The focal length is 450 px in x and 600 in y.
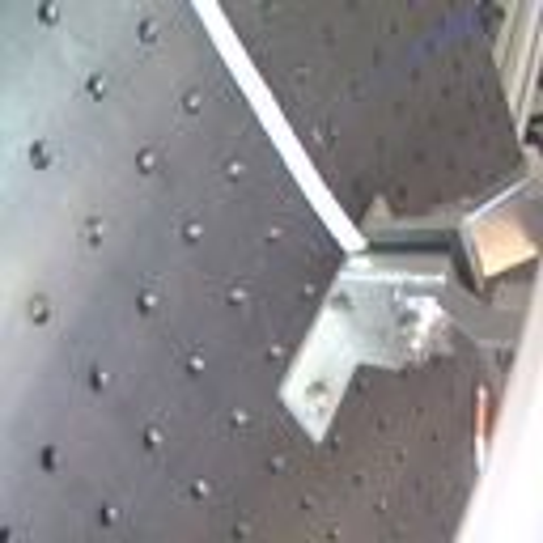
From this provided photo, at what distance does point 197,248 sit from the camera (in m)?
0.157

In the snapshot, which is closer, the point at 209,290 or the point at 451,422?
the point at 209,290

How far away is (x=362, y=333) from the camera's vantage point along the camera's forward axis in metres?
0.187

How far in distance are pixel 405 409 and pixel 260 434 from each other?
95 mm

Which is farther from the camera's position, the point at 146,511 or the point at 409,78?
the point at 409,78

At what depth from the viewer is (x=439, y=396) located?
0.823ft

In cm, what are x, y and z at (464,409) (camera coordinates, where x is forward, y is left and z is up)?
(27.1, -12.7, -6.5)

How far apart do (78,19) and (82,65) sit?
1.2 cm

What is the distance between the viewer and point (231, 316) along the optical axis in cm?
16.5

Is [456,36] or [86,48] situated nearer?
[86,48]

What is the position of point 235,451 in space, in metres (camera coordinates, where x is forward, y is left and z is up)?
(0.167, 0.013, -0.050)

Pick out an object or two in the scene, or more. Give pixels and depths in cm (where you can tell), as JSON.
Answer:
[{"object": "cable", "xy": [277, 129]}, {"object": "fixture", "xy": [358, 337], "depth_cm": 19.1}]

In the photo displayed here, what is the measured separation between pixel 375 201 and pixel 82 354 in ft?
0.465

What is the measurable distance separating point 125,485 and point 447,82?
24.4 centimetres

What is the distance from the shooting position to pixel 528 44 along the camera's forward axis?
600 millimetres

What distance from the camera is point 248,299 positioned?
0.557 ft

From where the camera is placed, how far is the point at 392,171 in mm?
222

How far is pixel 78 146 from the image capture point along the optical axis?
13.1 centimetres
